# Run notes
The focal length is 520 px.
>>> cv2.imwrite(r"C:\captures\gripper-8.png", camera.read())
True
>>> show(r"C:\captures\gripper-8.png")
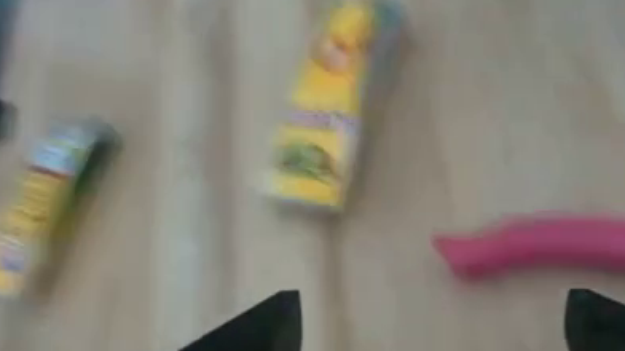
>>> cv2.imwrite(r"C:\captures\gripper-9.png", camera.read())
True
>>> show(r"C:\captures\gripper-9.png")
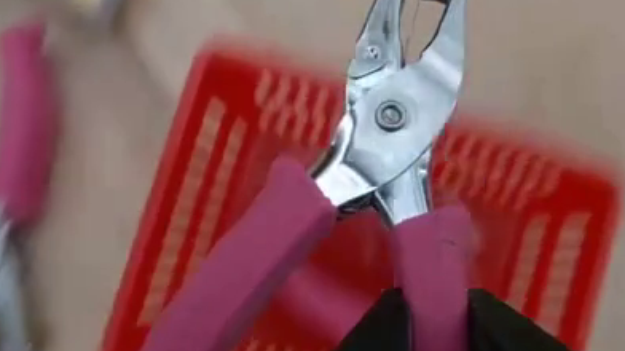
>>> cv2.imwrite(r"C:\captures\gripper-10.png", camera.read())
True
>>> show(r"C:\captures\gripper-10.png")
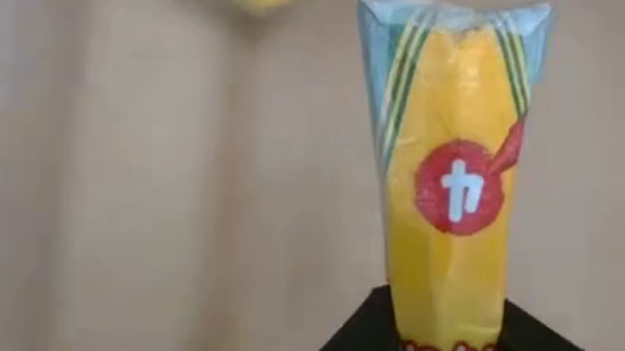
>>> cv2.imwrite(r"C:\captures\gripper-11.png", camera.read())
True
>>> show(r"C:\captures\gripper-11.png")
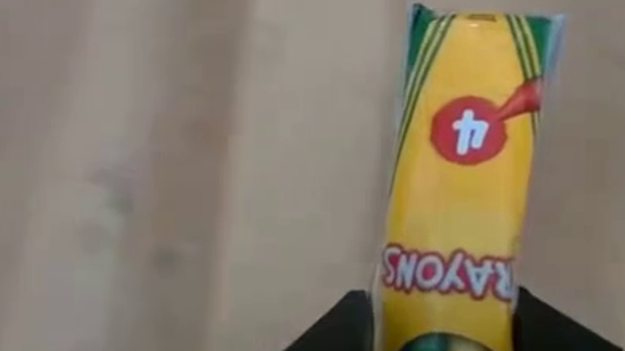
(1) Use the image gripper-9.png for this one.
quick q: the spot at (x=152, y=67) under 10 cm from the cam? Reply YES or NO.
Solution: NO
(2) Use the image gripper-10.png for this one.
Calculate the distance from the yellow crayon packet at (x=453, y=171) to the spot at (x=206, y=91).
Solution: My estimate is 10.3 cm.
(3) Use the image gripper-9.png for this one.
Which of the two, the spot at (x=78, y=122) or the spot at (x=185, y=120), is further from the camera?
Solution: The more distant is the spot at (x=78, y=122).
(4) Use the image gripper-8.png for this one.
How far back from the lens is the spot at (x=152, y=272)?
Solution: That's 24.1 cm.
